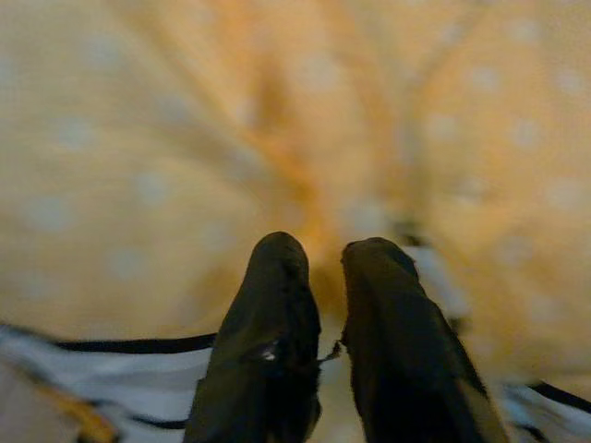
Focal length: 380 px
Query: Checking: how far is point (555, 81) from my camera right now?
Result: 13.4 cm
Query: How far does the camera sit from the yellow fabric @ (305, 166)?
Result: 11.6 cm
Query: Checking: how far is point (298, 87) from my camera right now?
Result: 11.3 cm
